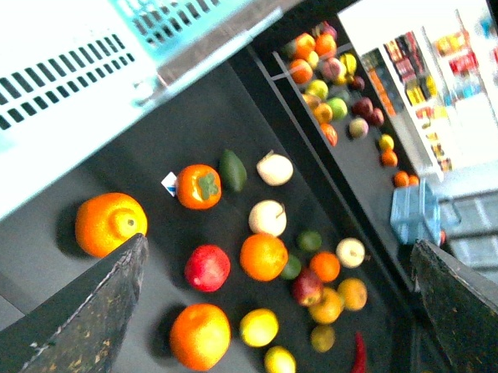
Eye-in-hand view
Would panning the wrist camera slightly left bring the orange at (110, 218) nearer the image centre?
yes
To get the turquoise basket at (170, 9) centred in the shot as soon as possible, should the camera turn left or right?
left
